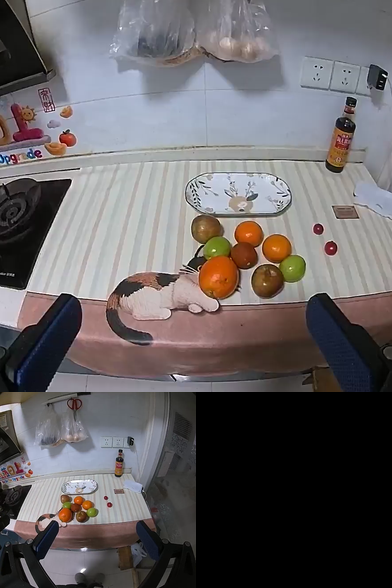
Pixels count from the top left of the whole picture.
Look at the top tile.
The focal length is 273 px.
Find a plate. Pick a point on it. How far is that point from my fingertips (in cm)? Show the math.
Where the fingertips would meet: pixel (192, 286), depth ≈ 13.1 cm
Plate: pixel (282, 198), depth ≈ 67.3 cm
Ahead = object depth − fingertip depth = 67.3 − 13.1 = 54.2 cm
Right of the fingertips ≈ 23.3 cm
Down from the fingertips ≈ -7.8 cm
Distance = √(ahead² + right² + down²) = √(54.2² + 23.3² + (-7.8)²) = 59.5 cm
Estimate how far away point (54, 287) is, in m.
0.547
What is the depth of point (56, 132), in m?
0.758
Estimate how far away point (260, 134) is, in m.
0.762
